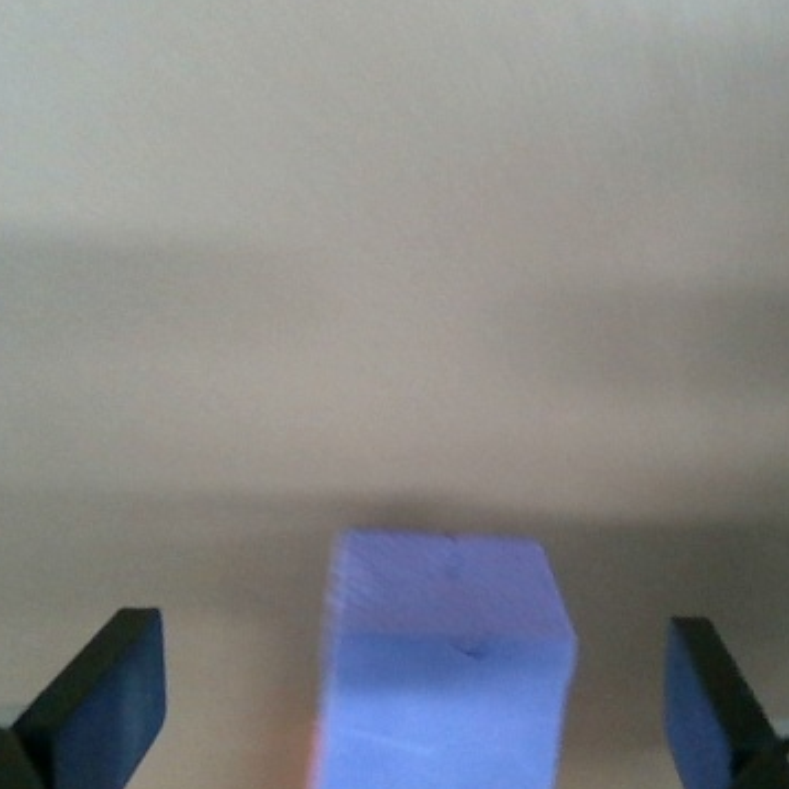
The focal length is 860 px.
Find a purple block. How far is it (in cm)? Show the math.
Pixel: (435, 701)
Edges: (322, 687), (566, 712)
Size in the image = √((566 − 322)² + (712 − 687)²) = 245 px
Actual size ≈ 5.6 cm
Depth = focal length × actual size / size in the image = 860 × 5.6 / 245 = 19.7 cm
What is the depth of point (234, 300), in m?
0.229
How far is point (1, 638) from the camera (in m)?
0.243
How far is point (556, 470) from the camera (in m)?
0.246
